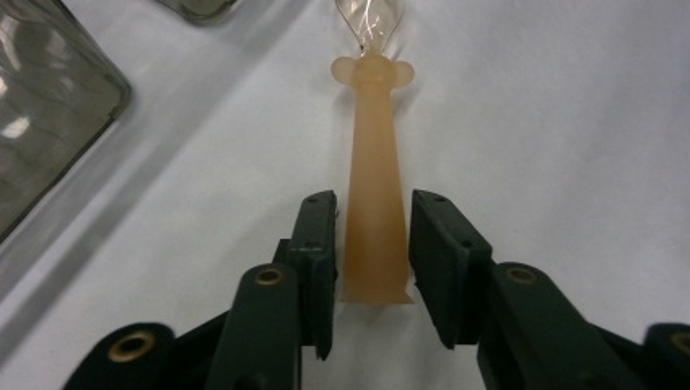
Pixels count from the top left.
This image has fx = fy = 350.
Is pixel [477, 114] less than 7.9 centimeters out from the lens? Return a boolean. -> False
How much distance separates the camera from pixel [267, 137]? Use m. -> Around 0.122 meters
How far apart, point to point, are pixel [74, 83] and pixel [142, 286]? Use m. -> Around 0.062 meters
